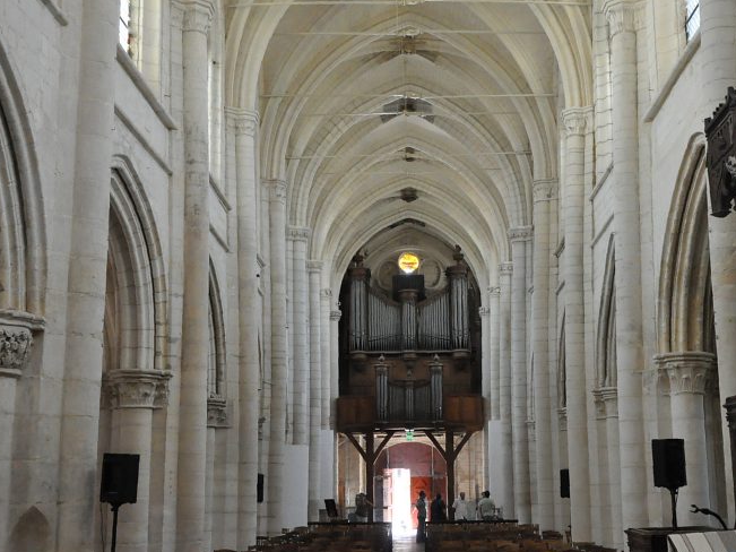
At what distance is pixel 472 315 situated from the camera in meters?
50.2

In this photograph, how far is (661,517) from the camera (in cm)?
1655

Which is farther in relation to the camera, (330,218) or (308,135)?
(330,218)

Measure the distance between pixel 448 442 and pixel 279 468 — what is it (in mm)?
16769

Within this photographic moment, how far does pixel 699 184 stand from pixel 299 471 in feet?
73.9

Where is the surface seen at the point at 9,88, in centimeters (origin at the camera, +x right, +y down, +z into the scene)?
(-355, -186, 1130)

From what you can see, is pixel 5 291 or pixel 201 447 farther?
pixel 201 447

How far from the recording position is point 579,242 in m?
24.1

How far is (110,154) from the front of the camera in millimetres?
13229

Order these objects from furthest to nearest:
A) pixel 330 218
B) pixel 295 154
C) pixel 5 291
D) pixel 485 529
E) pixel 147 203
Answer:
1. pixel 330 218
2. pixel 295 154
3. pixel 485 529
4. pixel 147 203
5. pixel 5 291

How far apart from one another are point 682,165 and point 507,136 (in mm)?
18693

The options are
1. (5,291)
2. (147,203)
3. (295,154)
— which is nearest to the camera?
(5,291)

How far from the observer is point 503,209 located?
128 ft

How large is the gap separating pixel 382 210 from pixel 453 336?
6.47 m

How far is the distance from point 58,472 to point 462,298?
37.6 meters

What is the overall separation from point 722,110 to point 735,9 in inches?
179

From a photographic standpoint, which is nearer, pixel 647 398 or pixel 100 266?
pixel 100 266

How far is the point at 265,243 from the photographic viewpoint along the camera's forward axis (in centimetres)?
2959

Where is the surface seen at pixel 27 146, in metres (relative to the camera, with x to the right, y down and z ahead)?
(-3.48, -1.33, 11.64)

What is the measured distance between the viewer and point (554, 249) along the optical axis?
1162 inches

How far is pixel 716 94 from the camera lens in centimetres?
1198

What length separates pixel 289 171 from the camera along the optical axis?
3358cm

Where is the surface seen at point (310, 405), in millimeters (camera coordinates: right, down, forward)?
(-2005, 4509, 39254)
